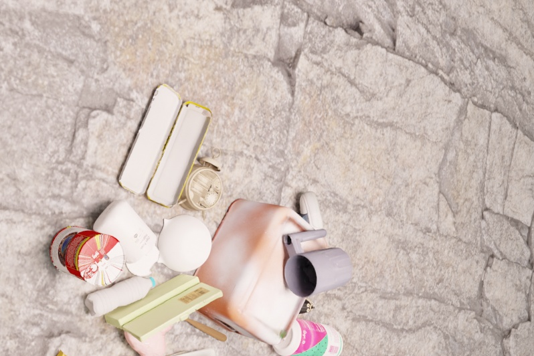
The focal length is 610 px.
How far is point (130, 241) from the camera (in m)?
1.07
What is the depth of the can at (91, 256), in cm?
103.8
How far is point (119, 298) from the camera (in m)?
1.11
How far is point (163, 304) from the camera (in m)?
1.12
